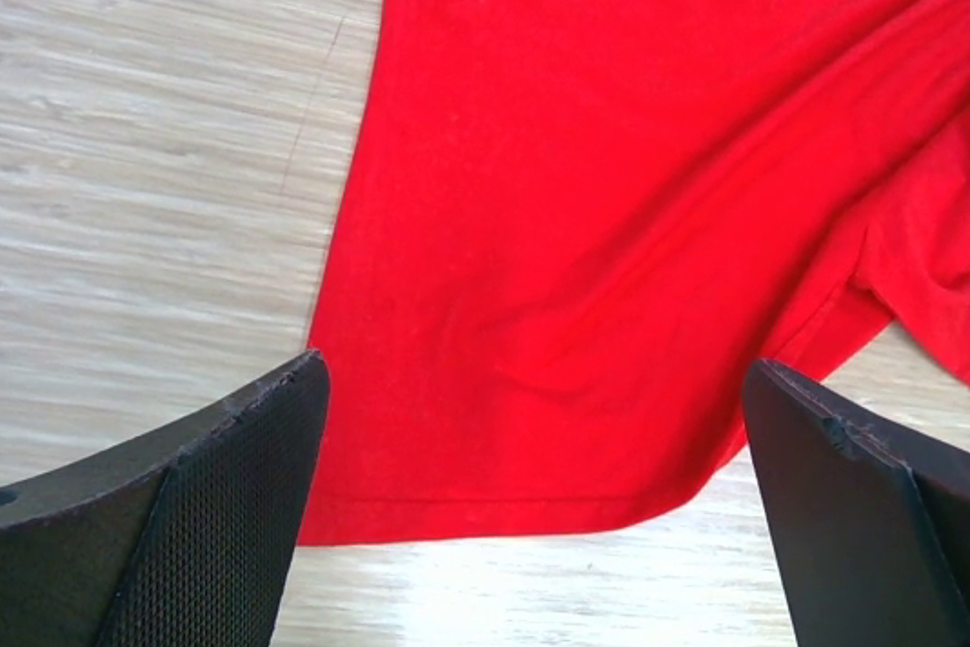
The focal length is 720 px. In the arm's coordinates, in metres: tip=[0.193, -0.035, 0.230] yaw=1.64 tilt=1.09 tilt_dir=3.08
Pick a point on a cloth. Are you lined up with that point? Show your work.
Cloth: pixel (714, 109)
Going straight down, the gripper lands at: (447, 406)
Gap right in the image ~ 0.152 m
Gap up in the image ~ 0.173 m
Image right, in the arm's axes = (cos(yaw), sin(yaw)) = (cos(1.64), sin(1.64)) = (-0.069, 0.998)
Image up, in the arm's axes = (-sin(yaw), cos(yaw)) = (-0.998, -0.069)
Move = gap right * image right + gap up * image up = 0.152 * (-0.069, 0.998) + 0.173 * (-0.998, -0.069) = (-0.183, 0.140) m
Goal = tip + move = (0.193, -0.035) + (-0.183, 0.140) = (0.010, 0.105) m
Length of the move = sqrt((-0.183)**2 + 0.140**2) = 0.230 m
Lined up (within 0.02 m)? 0.230 >= 0.02, so no
